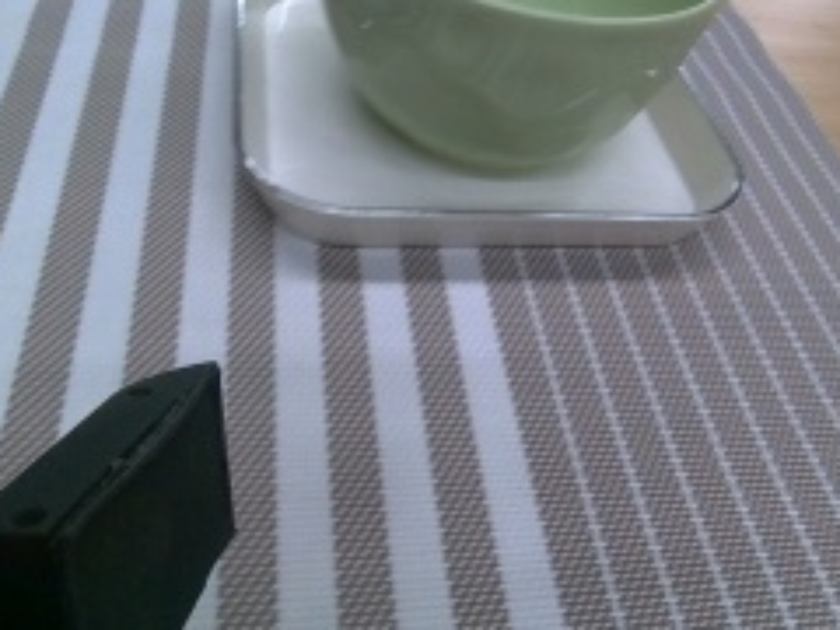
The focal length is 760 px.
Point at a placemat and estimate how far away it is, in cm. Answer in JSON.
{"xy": [540, 425], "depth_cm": 18.4}
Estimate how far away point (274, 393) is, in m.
0.176
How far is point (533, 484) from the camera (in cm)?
17.3
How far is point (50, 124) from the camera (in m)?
0.221
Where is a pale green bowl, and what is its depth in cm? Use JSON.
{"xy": [516, 40], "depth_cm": 17.6}
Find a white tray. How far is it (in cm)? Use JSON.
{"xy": [355, 180], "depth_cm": 22.7}
